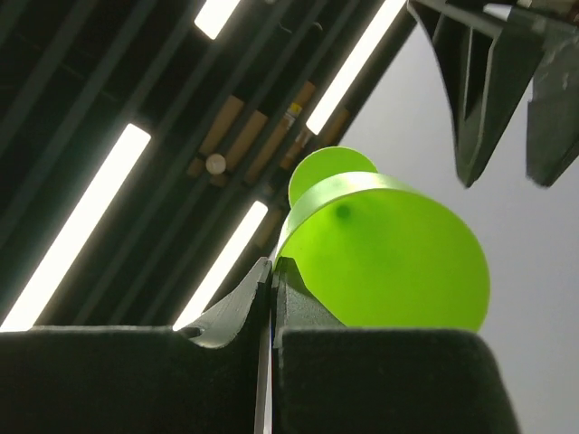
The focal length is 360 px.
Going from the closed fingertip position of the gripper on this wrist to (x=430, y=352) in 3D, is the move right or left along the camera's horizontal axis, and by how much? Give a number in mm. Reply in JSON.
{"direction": "right", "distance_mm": 20}

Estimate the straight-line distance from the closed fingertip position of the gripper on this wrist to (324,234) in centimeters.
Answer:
5.3

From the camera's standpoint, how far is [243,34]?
1631mm

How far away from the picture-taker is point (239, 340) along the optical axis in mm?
68

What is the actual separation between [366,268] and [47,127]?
5.153ft

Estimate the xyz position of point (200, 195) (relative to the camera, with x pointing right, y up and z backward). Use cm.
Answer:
(-47.1, 13.3, -180.9)

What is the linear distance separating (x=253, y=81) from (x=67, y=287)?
1.312 meters

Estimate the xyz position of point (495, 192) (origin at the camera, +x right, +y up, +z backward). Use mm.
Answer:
(406, 60, -705)

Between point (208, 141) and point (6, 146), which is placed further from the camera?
point (208, 141)

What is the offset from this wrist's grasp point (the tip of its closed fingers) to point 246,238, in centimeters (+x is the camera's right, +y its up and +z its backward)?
(-25.9, -7.6, -189.8)

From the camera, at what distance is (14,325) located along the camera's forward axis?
1520 mm

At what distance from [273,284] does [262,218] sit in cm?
196.2

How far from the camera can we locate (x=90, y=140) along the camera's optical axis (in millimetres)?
1447

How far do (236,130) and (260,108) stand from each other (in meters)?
0.198

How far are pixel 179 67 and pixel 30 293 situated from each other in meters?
1.162

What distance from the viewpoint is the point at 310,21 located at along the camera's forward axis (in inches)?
68.43

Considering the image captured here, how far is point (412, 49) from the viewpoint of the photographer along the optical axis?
973 millimetres

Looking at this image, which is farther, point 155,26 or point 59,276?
point 59,276

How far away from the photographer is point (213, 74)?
5.340 feet

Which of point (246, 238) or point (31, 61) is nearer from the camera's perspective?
point (31, 61)

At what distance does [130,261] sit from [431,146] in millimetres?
1517

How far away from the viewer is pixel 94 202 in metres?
1.506

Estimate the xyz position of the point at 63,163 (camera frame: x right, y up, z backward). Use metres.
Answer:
(-0.933, 0.239, -1.429)

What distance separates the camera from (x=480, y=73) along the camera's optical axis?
17.0 centimetres

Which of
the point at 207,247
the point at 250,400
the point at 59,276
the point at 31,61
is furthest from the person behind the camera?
the point at 207,247

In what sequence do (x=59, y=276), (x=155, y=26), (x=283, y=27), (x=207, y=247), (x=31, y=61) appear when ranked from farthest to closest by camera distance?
1. (x=207, y=247)
2. (x=283, y=27)
3. (x=59, y=276)
4. (x=155, y=26)
5. (x=31, y=61)

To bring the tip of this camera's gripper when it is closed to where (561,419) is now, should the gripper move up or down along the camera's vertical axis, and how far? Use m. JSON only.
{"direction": "down", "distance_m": 0.279}
